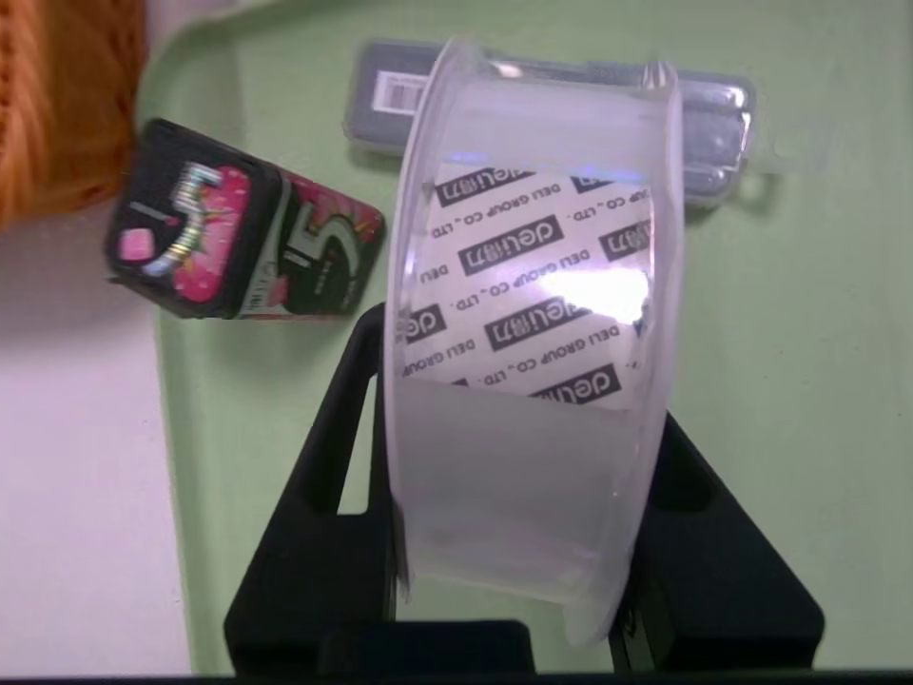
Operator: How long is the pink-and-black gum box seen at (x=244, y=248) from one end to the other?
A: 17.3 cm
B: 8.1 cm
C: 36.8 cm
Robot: B
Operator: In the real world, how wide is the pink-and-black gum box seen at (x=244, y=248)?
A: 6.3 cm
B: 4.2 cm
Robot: B
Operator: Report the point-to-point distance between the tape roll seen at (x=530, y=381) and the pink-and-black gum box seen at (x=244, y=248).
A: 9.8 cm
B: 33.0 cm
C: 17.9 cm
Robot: A
